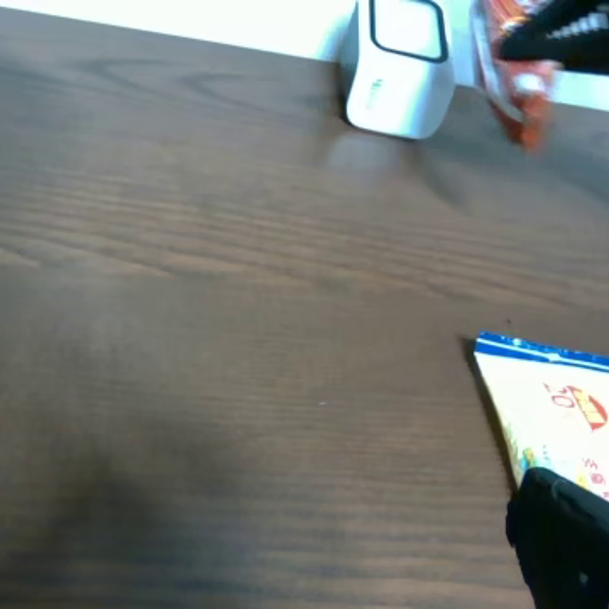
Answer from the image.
From the wrist cam's viewpoint, getting the tool on the packet at column 513, row 82 means going up.
The lateral offset of the packet at column 513, row 82 from the gripper fingertips is 18 centimetres right.
